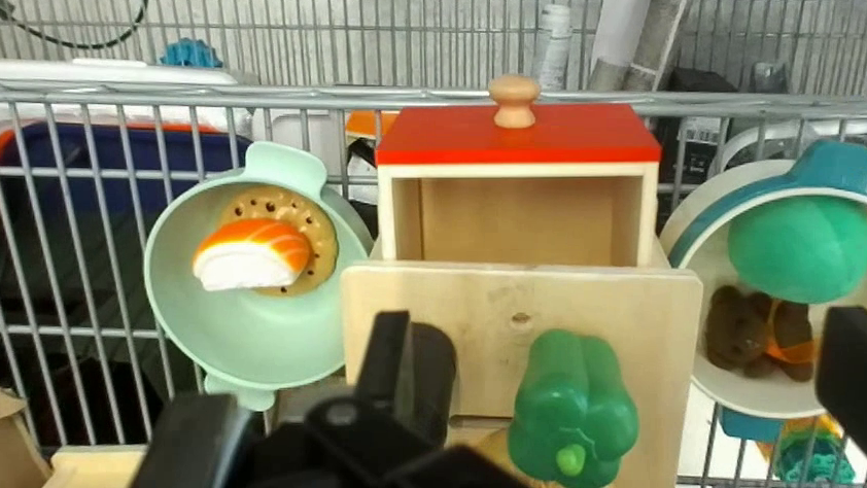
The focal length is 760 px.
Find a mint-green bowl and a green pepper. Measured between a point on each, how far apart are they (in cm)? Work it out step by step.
Mint-green bowl: at (263, 341), depth: about 42.4 cm
Green pepper: at (574, 428), depth: about 26.6 cm
Gap in the image plane: about 15.6 cm
Depth gap = 42.4 - 26.6 = 15.8 cm
Distance = sqrt(gap in the image plane^2 + depth gap^2) = sqrt(15.6^2 + 15.8^2) = 22.2 cm
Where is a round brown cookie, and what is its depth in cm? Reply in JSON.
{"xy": [263, 202], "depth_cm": 40.1}
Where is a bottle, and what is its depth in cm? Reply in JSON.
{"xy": [555, 16], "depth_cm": 90.5}
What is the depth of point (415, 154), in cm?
30.3
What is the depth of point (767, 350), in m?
0.404
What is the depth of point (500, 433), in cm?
33.4
